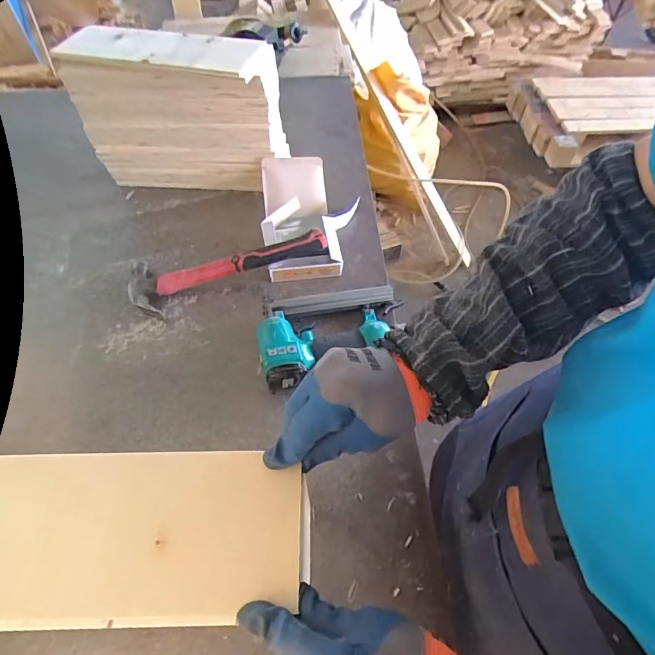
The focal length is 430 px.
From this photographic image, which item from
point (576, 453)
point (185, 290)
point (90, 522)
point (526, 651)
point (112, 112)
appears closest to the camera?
point (576, 453)

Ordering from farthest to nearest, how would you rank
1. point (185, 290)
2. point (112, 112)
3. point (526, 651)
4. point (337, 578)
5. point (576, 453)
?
1. point (112, 112)
2. point (185, 290)
3. point (337, 578)
4. point (526, 651)
5. point (576, 453)

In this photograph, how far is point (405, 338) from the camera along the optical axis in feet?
1.15

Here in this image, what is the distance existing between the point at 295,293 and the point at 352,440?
41.4 cm

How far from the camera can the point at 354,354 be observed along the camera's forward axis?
13.26 inches

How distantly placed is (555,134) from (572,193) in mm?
2031

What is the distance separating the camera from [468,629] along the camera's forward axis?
1.686ft

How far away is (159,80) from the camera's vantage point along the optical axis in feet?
2.43

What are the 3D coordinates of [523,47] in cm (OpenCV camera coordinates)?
(105.4, -150.8, 231.4)

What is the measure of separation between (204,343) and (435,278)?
1.22 meters

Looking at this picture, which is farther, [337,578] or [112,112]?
[112,112]

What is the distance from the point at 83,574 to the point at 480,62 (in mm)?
2756

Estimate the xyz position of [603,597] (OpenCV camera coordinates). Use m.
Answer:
(0.174, 0.170, 0.272)

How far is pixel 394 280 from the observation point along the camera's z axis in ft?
5.53

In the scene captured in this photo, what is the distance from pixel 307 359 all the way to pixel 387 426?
0.28 metres

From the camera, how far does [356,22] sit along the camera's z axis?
164.2cm

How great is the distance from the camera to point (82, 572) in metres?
0.31

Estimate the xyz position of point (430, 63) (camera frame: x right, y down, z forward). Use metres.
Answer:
(0.530, -1.355, 2.207)

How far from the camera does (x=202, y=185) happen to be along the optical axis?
890 millimetres

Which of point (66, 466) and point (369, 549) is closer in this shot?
point (66, 466)

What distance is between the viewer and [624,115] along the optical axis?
6.853 ft

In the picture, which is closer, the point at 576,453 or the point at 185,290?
the point at 576,453

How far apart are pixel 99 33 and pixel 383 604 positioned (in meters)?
1.00
